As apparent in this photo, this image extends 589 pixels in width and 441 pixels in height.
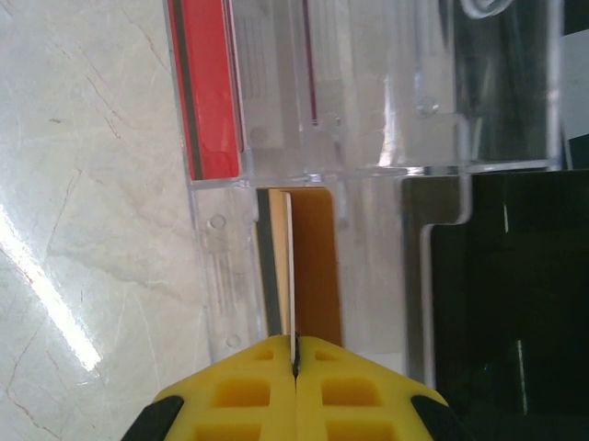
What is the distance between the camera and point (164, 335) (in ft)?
0.588

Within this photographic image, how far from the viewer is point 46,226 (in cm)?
16.7

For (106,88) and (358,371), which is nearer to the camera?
(358,371)

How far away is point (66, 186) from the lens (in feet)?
0.542

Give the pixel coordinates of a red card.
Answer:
(209, 91)

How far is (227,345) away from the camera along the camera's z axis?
7.22 inches

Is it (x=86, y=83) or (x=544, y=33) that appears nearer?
(x=544, y=33)

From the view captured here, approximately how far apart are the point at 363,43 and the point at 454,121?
0.054 m

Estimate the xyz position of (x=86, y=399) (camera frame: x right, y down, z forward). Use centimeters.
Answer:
(-10.2, 8.9, 18.0)

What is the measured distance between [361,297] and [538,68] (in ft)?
0.396

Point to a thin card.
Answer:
[290, 276]

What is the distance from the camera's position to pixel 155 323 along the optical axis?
17.8cm

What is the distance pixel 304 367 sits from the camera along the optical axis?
74 mm

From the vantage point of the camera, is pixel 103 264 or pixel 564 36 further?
pixel 103 264

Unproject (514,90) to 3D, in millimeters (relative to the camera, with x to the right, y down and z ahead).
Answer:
(89, -52, 142)

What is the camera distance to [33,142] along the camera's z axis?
0.161 meters

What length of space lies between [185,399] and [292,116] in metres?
0.129

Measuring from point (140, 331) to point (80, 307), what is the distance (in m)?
0.030

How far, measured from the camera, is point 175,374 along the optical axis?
0.183 metres
